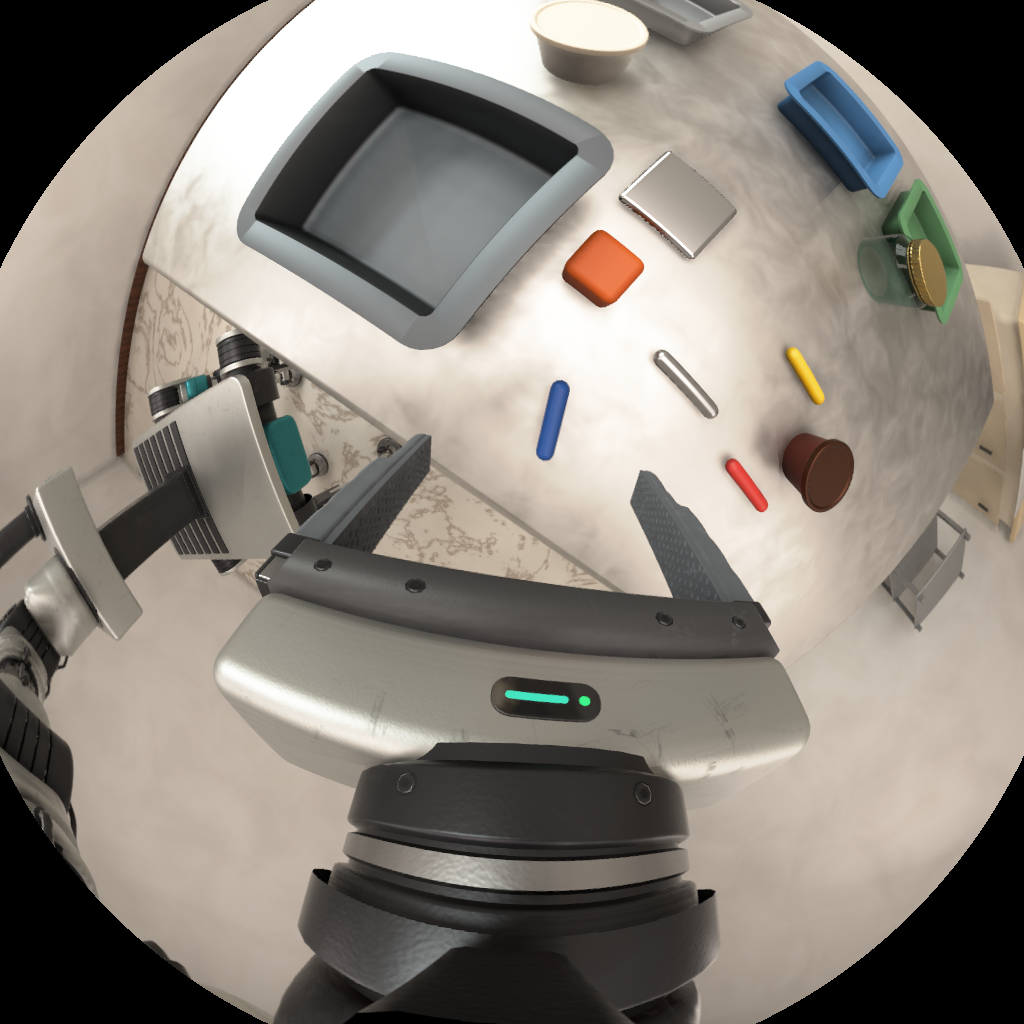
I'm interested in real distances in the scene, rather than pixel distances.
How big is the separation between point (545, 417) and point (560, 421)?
14 mm

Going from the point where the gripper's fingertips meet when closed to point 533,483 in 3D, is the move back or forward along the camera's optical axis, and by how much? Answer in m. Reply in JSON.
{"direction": "forward", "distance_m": 0.144}

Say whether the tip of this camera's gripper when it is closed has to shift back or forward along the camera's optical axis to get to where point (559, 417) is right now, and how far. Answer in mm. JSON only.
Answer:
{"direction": "forward", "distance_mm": 93}

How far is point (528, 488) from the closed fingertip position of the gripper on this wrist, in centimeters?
14.8

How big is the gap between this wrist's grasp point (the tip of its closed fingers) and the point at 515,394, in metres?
0.132

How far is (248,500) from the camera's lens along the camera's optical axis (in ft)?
1.657

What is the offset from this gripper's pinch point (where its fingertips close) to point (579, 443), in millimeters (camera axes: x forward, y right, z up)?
(120, 52, 41)

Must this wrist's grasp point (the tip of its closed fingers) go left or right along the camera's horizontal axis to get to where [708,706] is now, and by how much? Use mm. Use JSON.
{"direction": "right", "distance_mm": 24}

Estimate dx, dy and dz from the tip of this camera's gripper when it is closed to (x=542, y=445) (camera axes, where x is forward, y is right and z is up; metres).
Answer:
(0.107, 0.015, 0.036)

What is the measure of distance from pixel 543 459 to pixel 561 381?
0.248ft

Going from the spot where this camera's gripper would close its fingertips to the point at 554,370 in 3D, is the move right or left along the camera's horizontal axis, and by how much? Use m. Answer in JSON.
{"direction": "right", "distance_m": 0.025}

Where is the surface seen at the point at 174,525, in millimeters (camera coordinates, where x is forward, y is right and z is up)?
(440, -667, -27)

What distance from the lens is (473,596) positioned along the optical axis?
73mm

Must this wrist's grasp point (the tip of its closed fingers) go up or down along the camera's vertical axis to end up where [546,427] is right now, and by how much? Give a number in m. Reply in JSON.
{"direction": "up", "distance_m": 0.051}

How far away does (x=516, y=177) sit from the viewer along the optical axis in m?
0.201

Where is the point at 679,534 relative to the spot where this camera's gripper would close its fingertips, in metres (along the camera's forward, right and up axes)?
(-0.068, 0.060, -0.036)

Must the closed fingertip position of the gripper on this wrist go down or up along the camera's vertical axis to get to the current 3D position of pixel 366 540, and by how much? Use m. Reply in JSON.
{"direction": "down", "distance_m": 0.037}

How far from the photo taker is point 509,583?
0.078m

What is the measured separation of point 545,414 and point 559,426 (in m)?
0.017

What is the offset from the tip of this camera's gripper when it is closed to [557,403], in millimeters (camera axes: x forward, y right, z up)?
(85, 27, 70)
